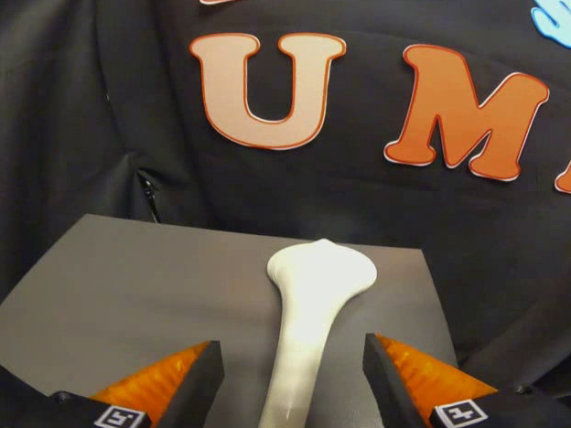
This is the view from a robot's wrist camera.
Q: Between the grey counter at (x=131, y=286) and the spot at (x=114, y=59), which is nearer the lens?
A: the grey counter at (x=131, y=286)
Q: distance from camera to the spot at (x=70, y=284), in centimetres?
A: 28.1 centimetres
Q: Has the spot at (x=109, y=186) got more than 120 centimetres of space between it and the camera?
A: no
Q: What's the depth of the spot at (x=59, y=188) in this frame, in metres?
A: 0.560 metres
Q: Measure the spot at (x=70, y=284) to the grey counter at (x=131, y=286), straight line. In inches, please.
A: 3.6 inches
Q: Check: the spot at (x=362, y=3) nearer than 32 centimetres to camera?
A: no
